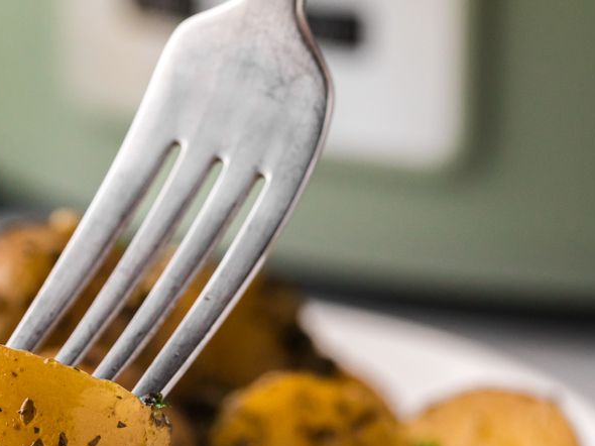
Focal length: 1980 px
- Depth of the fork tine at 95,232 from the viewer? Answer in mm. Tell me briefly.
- Around 304mm.
